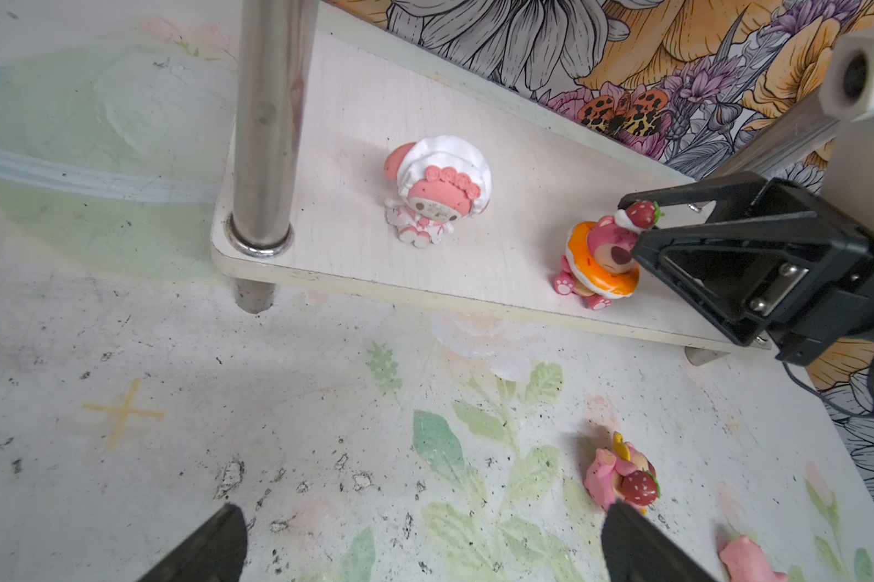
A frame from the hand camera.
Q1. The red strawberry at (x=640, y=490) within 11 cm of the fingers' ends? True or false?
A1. false

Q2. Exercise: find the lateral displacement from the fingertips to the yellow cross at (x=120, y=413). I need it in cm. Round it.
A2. 15 cm left.

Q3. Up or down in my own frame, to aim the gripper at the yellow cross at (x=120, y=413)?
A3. For pointing at the yellow cross at (x=120, y=413), the required vertical shift in the tool frame is down.

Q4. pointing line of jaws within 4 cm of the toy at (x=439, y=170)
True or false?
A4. false

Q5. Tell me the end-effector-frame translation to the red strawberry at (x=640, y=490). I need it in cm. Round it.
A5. Go 15 cm right, 12 cm down and 11 cm forward.

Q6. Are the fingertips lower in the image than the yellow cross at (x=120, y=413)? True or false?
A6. True.

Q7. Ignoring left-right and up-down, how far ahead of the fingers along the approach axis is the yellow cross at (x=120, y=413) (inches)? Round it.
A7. 3 in in the pointing direction.

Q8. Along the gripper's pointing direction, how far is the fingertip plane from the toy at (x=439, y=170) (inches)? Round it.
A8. Looks like 5 in.

